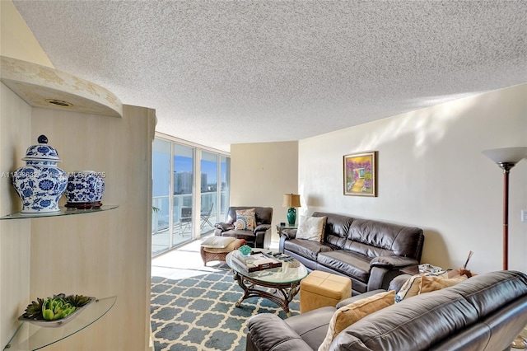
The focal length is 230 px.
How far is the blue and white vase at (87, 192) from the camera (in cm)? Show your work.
Opposite edges: (65, 189), (104, 189)
True size ≈ 18.0 cm
Apparent size = 104 - 65 = 39 px
Distance from the camera = focal length * true size / apparent size = 230 * 18.0 / 39 = 106.2 cm
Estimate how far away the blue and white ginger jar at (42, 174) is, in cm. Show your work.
Opposite edges: (40, 135), (40, 213)
True size ≈ 31.5 cm
Apparent size = 213 - 135 = 78 px
Distance from the camera = focal length * true size / apparent size = 230 * 31.5 / 78 = 92.9 cm
